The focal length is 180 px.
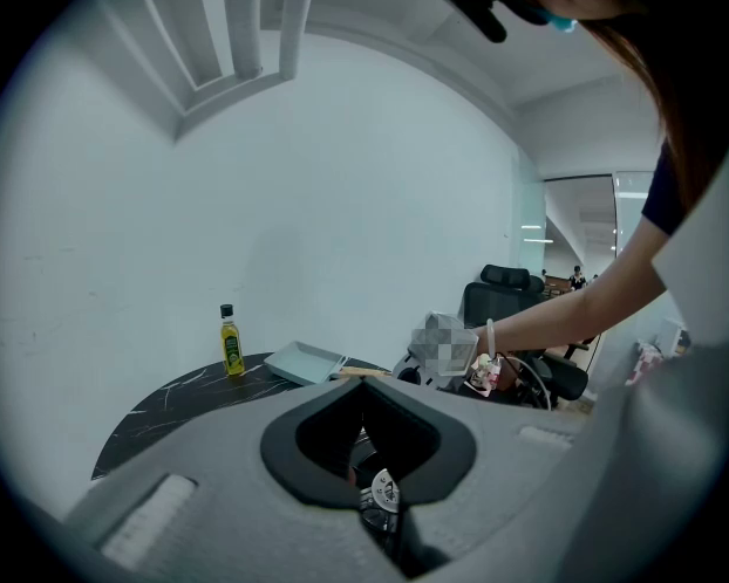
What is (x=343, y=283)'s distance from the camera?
33.95 inches

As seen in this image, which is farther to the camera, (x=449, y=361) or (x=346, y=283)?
(x=346, y=283)

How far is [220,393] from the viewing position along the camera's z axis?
1.130 feet

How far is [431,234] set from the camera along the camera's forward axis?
0.99 m

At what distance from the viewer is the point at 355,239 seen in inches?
32.94

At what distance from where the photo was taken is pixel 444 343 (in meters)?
0.24

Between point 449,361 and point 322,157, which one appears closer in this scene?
point 449,361

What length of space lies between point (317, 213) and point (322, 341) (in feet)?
2.06

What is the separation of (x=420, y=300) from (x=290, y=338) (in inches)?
30.34

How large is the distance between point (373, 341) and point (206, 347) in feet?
2.88

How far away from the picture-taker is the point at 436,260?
1.04 m

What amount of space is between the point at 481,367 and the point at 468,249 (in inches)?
30.86

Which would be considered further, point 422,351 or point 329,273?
point 329,273

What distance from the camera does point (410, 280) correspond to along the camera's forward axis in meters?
1.00

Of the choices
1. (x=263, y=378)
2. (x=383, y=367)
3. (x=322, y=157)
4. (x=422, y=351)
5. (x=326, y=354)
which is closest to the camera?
(x=422, y=351)

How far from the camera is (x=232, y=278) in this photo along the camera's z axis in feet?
2.21

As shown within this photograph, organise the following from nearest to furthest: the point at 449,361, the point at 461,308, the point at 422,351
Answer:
1. the point at 449,361
2. the point at 422,351
3. the point at 461,308

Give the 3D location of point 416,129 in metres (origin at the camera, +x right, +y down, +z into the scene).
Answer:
(0.313, -0.977, 0.817)

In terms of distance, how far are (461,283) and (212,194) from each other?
152.3 cm

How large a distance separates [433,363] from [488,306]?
1.17 m

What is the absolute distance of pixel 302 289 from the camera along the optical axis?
799mm

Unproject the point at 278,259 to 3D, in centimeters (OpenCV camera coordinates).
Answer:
(-38.1, -14.3, 73.2)

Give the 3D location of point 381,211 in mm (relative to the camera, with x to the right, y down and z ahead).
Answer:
(86, -410, 852)
